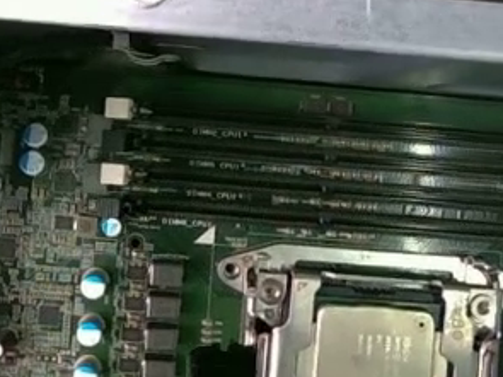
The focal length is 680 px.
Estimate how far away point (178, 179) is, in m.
0.222
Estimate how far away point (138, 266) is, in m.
0.222
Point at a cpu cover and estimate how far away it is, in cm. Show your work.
Location: (290, 345)
Edge pixels: (250, 325), (496, 360)
Apparent size = √((496 - 250)² + (360 - 325)²) = 248 px
Real size ≈ 8.0 cm
Distance from the camera = focal length × real size / apparent size = 680 × 8.0 / 248 = 21.9 cm
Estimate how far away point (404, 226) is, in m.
0.222
